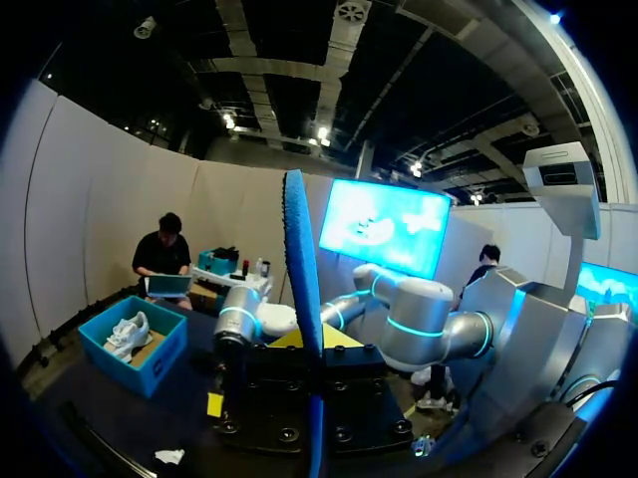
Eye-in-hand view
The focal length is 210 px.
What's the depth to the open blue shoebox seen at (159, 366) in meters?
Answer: Around 0.45 m.
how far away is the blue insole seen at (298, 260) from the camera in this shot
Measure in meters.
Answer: Around 0.08 m.
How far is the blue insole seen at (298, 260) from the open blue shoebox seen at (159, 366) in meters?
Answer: Around 0.73 m.
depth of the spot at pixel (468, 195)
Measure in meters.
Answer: Around 5.83 m.
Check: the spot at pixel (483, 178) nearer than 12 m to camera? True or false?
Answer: True.
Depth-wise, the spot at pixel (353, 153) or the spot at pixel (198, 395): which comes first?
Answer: The spot at pixel (198, 395).
